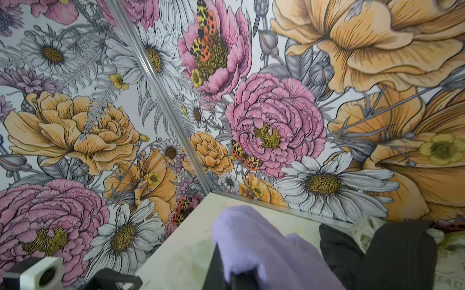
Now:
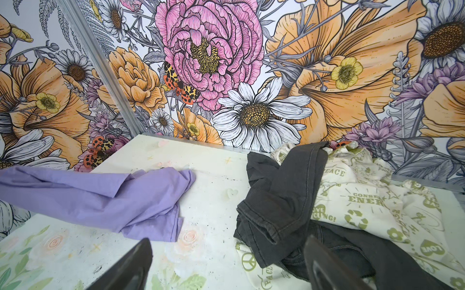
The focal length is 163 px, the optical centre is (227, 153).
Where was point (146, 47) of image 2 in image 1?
[218, 130]
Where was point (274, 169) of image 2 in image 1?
[356, 256]
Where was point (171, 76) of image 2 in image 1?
[237, 149]
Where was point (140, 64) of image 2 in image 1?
[213, 141]
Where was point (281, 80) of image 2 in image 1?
[350, 154]
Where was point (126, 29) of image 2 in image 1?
[204, 120]
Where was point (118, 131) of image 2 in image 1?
[195, 191]
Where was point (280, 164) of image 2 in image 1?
[364, 251]
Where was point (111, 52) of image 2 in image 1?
[192, 134]
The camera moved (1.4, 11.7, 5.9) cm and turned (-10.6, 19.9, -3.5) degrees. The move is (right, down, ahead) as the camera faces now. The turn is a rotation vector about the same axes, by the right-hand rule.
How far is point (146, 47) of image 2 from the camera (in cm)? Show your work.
Same point in image 1: (218, 130)
Lens distortion: small, but non-square pixels can throw off triangulation
Depth by eye ≈ 56.1 cm
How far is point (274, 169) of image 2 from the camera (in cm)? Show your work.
Same point in image 1: (356, 256)
Lens distortion: small, but non-square pixels can throw off triangulation
Depth by eye ≈ 41.7 cm
